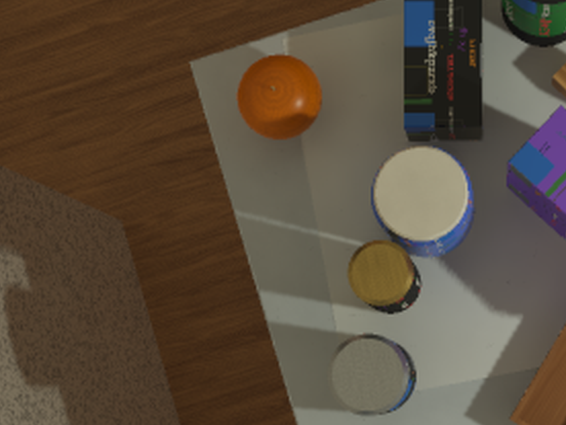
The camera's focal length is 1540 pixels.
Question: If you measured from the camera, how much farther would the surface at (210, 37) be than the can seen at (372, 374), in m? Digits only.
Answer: 0.93

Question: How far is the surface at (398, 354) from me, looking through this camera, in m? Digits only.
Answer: 1.23

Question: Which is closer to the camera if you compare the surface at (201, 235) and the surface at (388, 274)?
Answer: surface at (388, 274)

